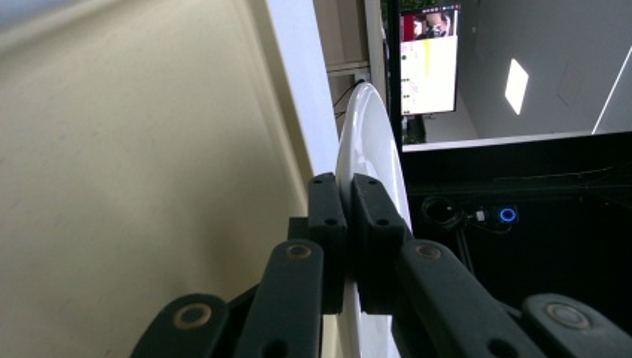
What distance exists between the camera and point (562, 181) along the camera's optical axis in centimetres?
130.1

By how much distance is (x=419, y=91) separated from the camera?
5.954ft

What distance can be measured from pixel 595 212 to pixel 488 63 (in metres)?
3.194

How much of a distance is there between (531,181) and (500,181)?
11.6cm

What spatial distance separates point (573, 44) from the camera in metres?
2.773

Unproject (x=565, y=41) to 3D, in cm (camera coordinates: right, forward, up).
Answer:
(221.3, 284.5, 122.7)

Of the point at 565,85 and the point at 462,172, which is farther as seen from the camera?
the point at 565,85

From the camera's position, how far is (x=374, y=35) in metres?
1.410

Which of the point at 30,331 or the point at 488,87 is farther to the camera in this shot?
the point at 488,87

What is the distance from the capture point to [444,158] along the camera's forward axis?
139.3 centimetres

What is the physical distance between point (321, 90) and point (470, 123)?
3.887 m

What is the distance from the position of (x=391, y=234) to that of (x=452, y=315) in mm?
28

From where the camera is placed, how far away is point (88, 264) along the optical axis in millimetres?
81

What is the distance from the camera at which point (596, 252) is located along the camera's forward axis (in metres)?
1.226

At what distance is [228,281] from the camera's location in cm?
15.2

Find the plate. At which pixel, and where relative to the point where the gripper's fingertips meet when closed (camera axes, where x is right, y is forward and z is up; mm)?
[368,152], offset (25, 97, 25)

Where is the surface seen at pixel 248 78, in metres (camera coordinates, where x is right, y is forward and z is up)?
(-0.039, 0.184, 0.058)

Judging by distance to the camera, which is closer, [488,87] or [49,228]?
[49,228]
